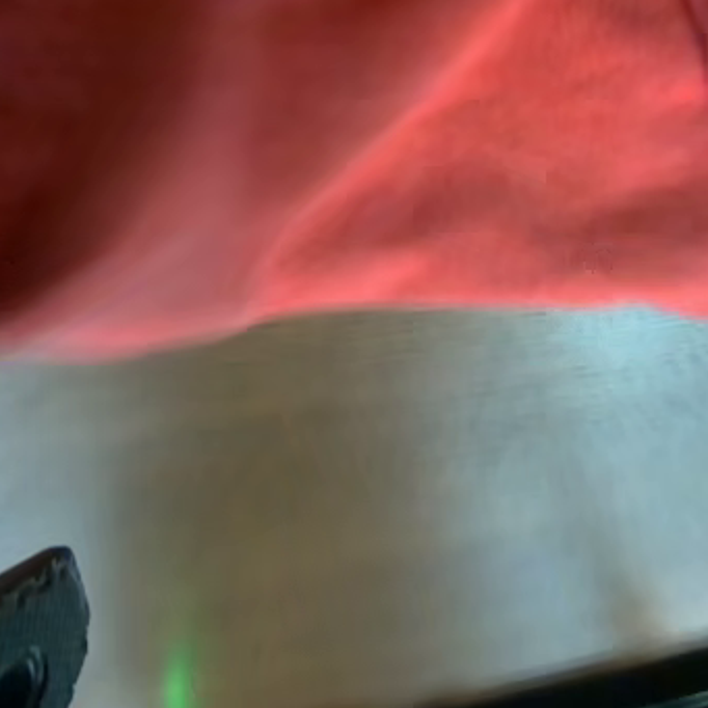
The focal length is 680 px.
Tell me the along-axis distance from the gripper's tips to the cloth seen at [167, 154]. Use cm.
3.8 cm
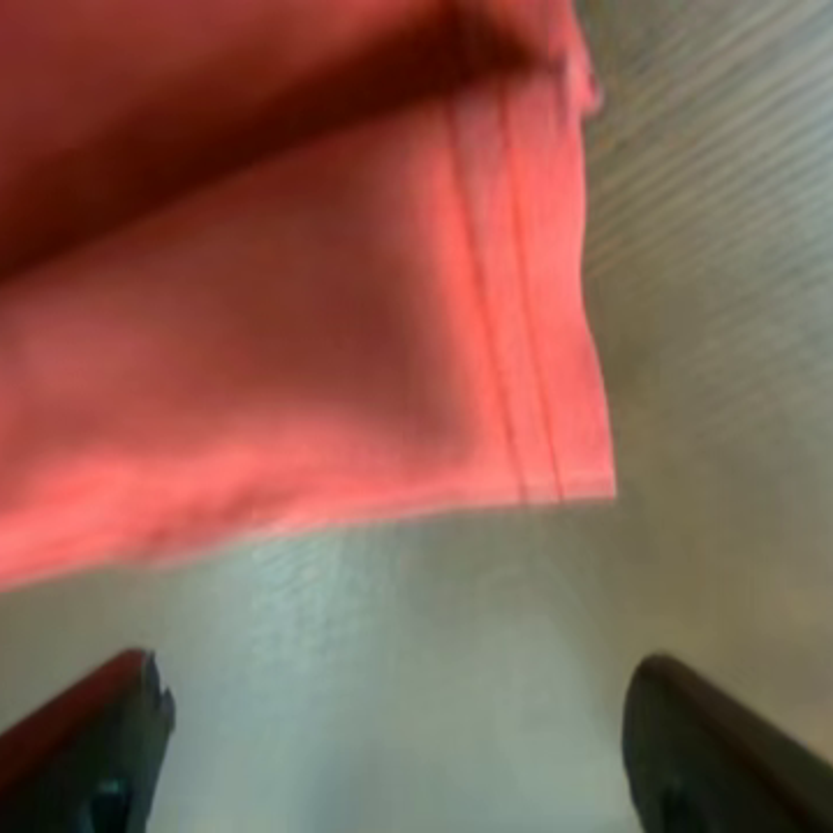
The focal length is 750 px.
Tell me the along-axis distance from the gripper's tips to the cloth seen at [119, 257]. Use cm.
6.0 cm
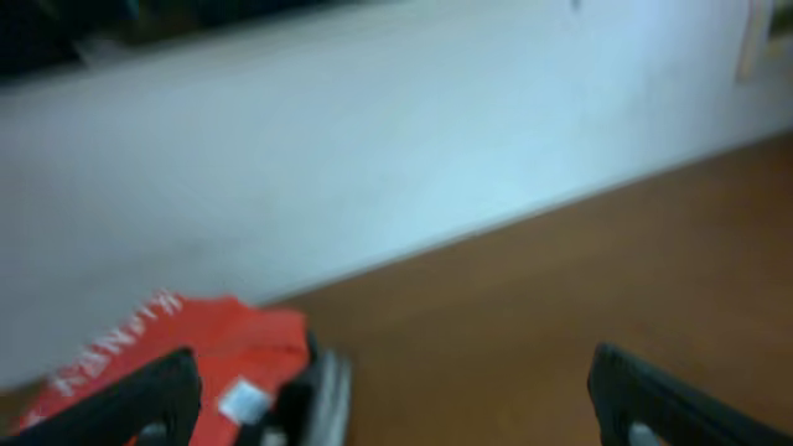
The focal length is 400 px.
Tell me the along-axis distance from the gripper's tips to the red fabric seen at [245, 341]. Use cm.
23.2 cm
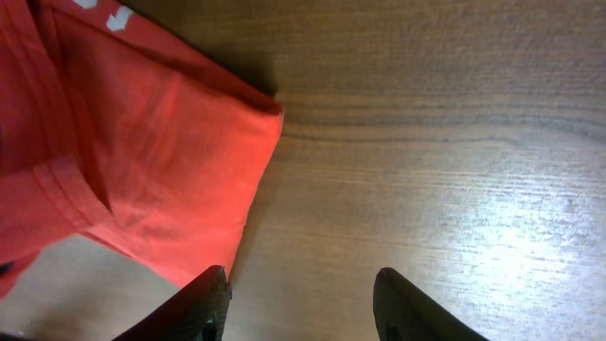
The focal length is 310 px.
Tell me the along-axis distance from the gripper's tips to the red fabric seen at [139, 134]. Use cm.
11.6 cm
